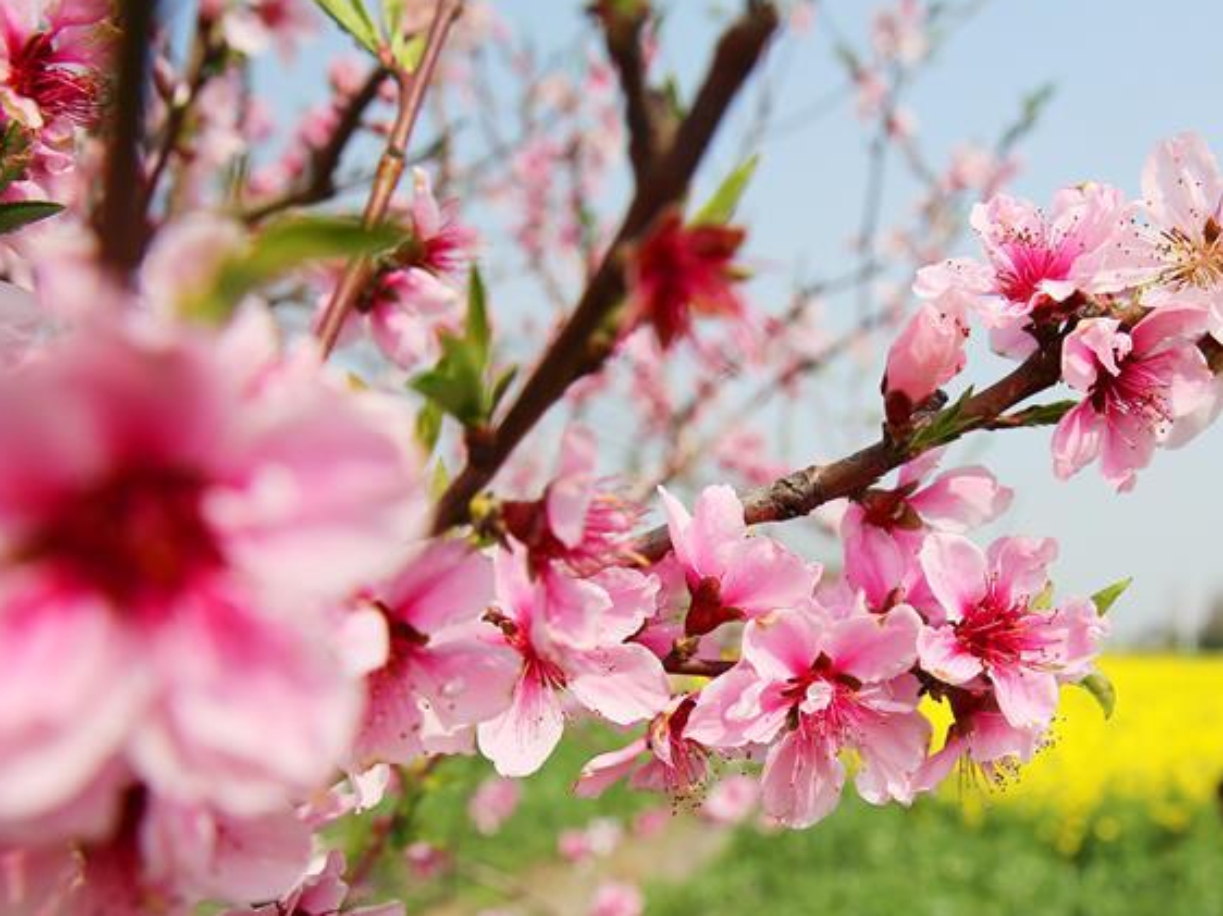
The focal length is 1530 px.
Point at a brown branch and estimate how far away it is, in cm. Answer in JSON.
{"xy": [608, 273], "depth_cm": 22.3}
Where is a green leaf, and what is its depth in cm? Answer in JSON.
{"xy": [292, 255], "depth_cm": 18.4}
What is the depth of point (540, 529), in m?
0.258
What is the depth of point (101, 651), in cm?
18.1
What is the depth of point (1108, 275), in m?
0.320
